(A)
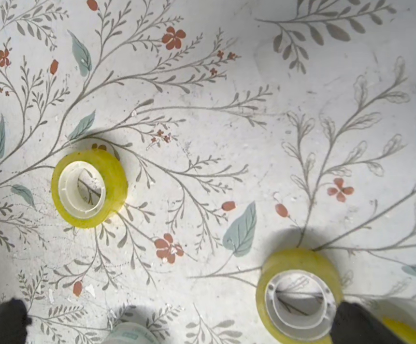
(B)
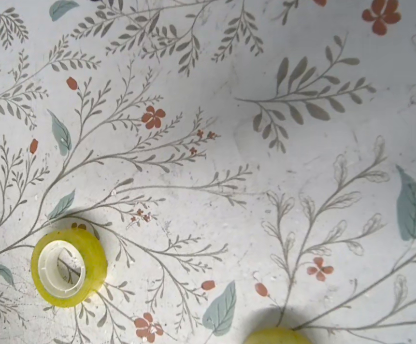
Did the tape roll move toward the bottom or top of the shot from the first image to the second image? bottom
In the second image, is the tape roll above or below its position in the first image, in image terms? below
